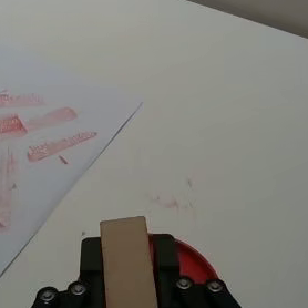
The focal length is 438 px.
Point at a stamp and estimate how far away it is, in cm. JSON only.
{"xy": [131, 288], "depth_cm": 14.3}
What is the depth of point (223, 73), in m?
0.304
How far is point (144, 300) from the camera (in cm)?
14.0
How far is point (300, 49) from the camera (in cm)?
31.8
